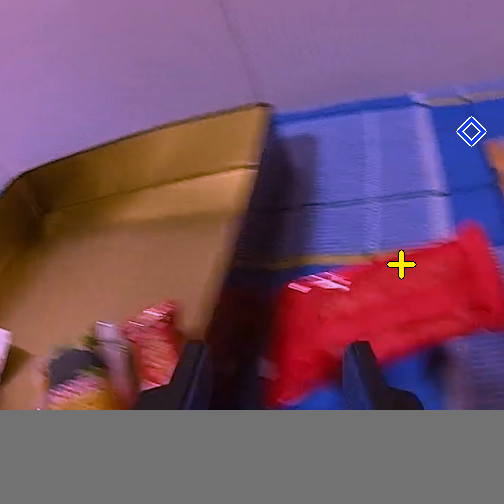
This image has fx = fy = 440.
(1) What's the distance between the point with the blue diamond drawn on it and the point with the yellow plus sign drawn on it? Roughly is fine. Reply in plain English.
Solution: Straight-line distance, the point with the blue diamond drawn on it to the point with the yellow plus sign drawn on it: 14 centimetres.
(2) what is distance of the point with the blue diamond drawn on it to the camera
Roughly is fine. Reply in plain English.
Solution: Measured from the camera, the point with the blue diamond drawn on it is 28 centimetres away.
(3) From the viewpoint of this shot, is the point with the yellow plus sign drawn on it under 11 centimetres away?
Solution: No
